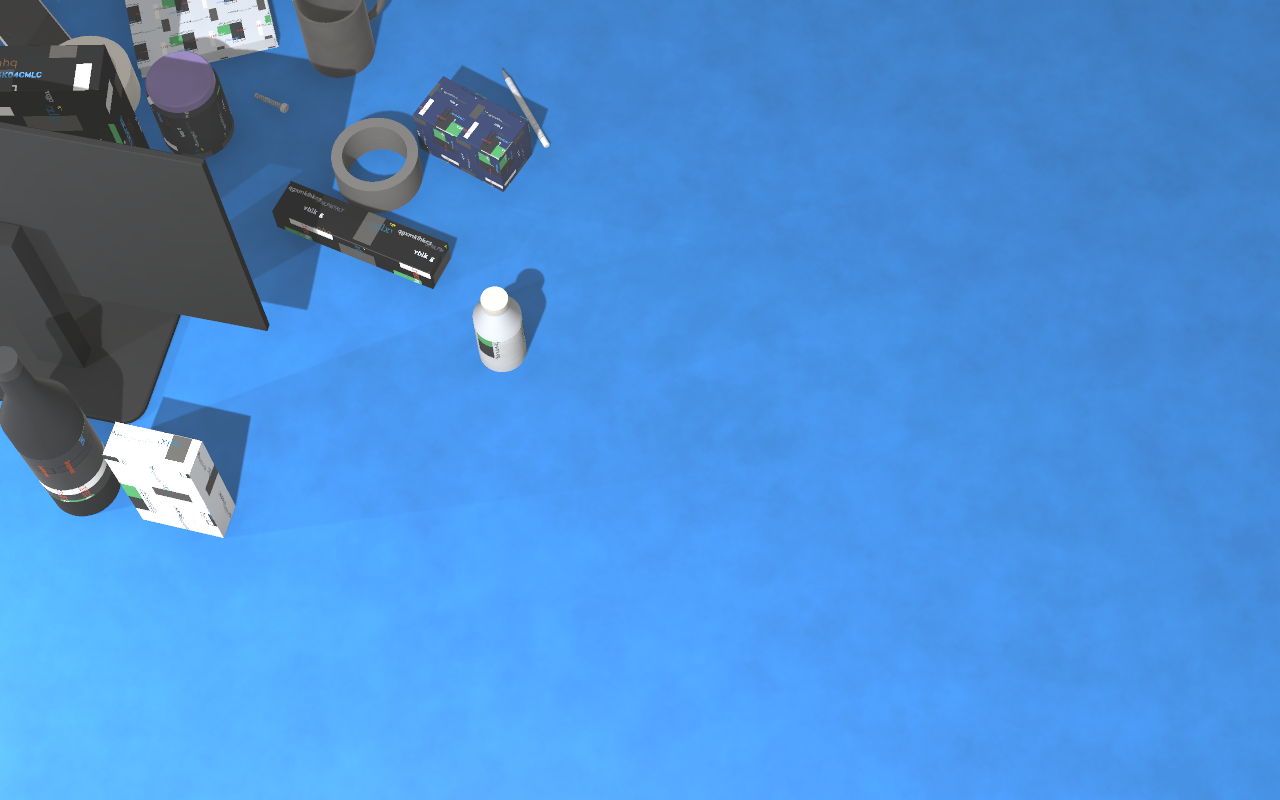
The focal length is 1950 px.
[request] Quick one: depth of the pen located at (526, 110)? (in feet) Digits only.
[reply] 7.7
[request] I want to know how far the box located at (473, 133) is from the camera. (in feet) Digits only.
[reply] 7.4
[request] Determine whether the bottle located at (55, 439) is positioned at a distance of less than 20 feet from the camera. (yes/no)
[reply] Yes.
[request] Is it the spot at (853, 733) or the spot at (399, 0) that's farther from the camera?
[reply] spot at (399, 0)
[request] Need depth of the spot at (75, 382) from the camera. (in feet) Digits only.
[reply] 7.2
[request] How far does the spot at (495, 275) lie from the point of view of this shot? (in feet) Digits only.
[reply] 7.4
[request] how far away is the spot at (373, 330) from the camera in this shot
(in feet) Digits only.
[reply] 7.3
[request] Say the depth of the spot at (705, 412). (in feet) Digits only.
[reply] 7.1
